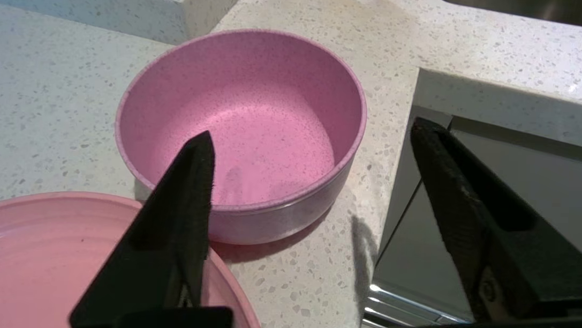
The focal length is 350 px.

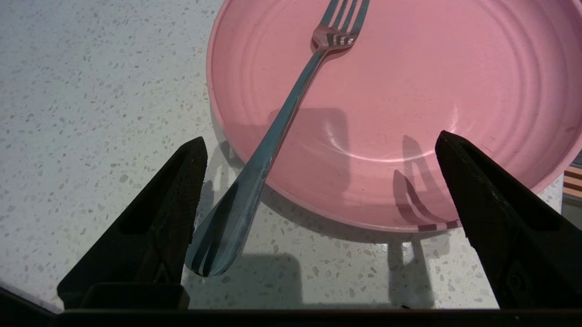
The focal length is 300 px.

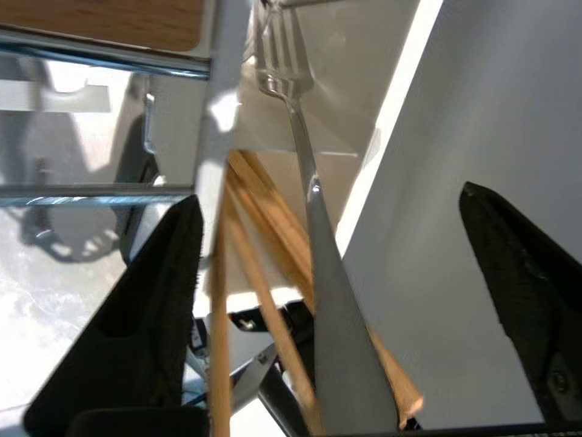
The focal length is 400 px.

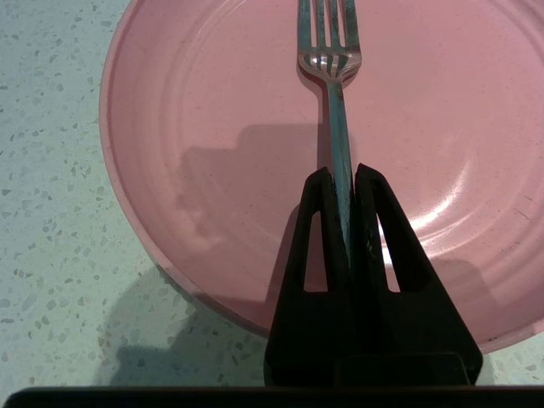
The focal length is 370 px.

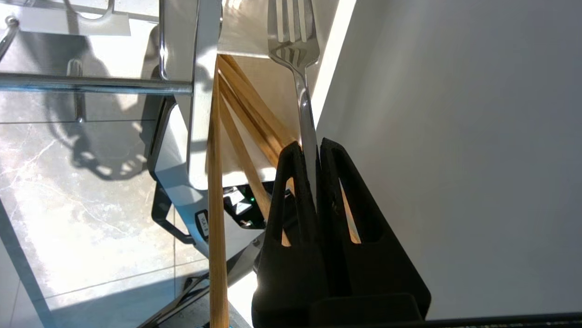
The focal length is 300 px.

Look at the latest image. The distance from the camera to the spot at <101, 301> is 101 cm.
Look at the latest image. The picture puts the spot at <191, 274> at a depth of 113 cm.
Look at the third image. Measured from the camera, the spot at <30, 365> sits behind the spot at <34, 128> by 24 cm.
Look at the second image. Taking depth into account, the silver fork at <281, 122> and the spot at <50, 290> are 16 cm apart.
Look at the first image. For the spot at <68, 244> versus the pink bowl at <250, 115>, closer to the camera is the spot at <68, 244>.
